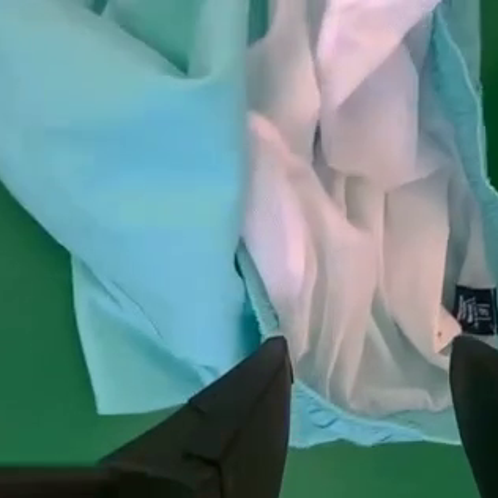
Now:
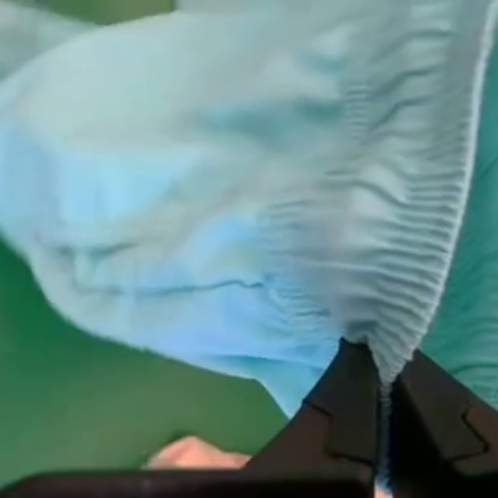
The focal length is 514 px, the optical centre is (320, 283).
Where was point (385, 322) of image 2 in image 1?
moved
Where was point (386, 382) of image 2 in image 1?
on the gripper
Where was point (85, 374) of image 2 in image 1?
hidden
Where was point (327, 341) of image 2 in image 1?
moved
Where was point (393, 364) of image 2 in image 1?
on the gripper
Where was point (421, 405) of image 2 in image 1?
on the gripper
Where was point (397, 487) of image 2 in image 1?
on the gripper
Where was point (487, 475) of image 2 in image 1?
on the gripper
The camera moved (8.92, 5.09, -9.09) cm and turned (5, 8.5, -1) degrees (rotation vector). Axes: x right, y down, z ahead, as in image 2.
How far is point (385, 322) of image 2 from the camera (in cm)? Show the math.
In image 1: it moved, so can't triangulate
Estimated depth ≈ 10.4 cm
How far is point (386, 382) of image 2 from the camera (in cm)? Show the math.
In image 1: it moves with the camera, so can't triangulate
Estimated depth ≈ 8.6 cm
